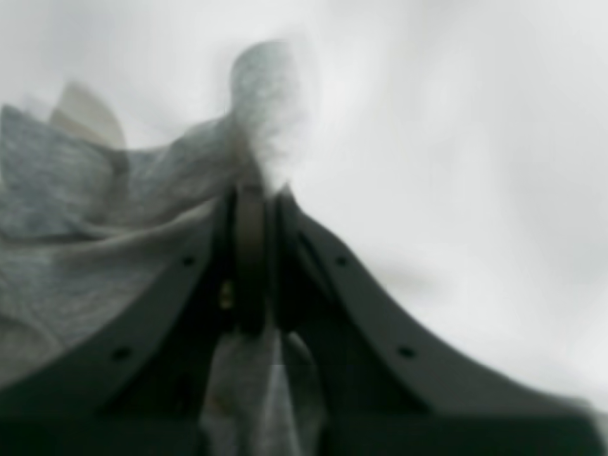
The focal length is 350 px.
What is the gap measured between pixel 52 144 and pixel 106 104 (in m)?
0.029

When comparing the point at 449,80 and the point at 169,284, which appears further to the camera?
the point at 449,80

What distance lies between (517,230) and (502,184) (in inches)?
0.70

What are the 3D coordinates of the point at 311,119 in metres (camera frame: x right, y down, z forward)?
(0.002, -0.040, 0.129)

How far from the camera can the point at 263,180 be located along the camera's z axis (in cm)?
11.2

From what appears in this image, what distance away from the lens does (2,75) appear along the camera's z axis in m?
0.129

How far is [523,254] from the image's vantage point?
0.136m

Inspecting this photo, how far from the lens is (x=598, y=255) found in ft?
0.445

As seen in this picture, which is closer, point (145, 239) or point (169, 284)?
point (169, 284)

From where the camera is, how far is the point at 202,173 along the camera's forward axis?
11.3 cm

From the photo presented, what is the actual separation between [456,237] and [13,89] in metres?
0.185

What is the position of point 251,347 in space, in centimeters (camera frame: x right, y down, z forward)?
(-1.6, 3.5, 10.1)

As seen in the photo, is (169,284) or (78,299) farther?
(78,299)

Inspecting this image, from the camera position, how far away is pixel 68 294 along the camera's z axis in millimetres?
115

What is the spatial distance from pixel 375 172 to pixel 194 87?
0.075 meters

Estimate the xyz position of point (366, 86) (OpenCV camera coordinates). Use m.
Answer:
(0.022, -0.051, 0.128)

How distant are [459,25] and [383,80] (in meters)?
0.030

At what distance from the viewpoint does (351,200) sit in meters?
0.133

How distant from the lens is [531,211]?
133 mm

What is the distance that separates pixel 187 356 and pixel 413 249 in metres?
0.093

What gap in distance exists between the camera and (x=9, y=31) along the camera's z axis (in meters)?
0.127
